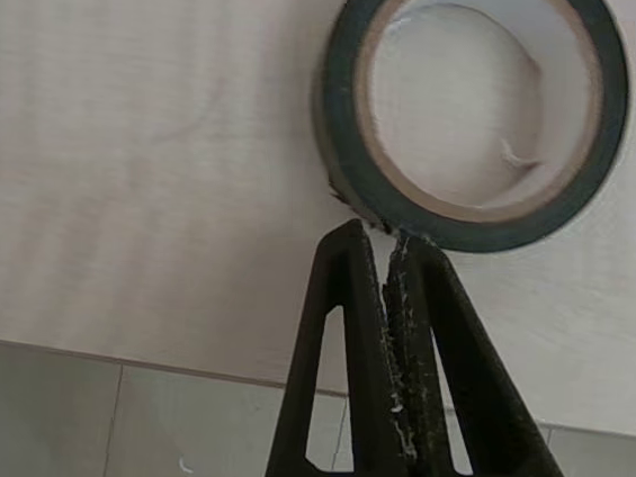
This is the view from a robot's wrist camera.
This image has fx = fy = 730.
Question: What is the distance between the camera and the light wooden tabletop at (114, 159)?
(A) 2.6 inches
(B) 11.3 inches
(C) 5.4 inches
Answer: (C) 5.4 inches

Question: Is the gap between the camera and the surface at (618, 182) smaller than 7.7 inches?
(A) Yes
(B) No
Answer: (A) Yes

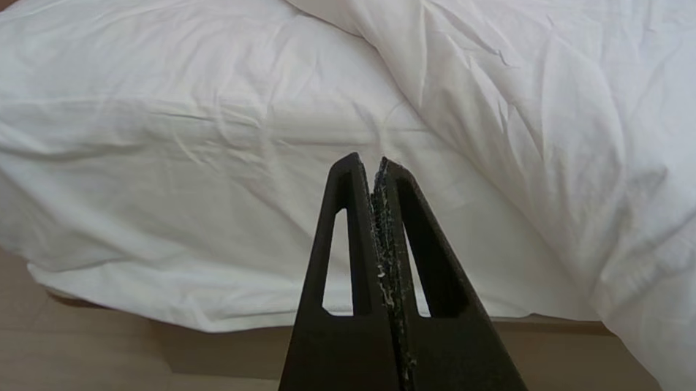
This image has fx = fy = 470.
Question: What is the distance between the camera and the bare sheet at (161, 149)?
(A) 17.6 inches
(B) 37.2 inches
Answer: (A) 17.6 inches

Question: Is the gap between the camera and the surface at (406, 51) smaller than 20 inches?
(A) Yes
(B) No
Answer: (A) Yes

